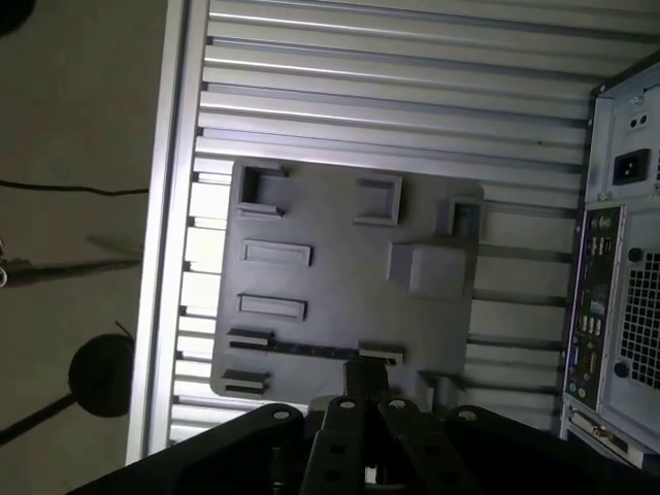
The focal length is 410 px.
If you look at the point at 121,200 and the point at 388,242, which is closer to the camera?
the point at 388,242

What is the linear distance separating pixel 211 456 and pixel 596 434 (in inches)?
12.66

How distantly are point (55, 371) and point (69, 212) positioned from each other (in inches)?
18.25

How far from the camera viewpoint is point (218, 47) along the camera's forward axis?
1.158 feet

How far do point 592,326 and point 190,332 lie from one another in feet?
1.10

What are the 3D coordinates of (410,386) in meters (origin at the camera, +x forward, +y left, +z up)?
(0.348, -0.069, -0.115)

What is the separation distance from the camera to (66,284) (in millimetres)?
1164

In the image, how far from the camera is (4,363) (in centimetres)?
117.3

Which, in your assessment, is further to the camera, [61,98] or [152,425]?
[61,98]

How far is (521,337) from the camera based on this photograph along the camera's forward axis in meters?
0.36

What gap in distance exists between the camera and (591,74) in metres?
0.35

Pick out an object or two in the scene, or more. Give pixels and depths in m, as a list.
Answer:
- grey fixture tray (330, 222): 0.348 m
- thin dark strip (309, 347): 0.349 m

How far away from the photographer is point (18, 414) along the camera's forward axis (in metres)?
1.18

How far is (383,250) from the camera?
34.8 cm

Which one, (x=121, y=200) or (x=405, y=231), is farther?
(x=121, y=200)

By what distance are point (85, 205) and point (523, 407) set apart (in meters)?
1.21

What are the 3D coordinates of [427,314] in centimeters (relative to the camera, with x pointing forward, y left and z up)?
(35.1, -8.3, -5.3)

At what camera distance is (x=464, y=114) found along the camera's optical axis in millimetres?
353
